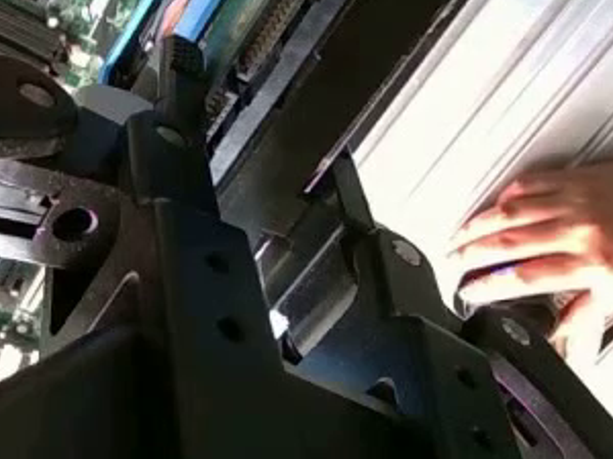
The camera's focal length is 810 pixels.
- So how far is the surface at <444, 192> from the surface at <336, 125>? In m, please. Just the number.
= 0.384
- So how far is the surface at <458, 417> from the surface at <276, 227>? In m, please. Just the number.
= 0.062
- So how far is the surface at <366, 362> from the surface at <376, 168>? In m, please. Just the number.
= 0.393
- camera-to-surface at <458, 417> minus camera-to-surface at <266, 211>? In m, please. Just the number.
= -0.053
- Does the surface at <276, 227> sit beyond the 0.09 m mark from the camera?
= yep
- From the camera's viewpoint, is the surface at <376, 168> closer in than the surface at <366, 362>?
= nope
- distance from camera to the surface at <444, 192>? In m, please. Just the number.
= 0.518
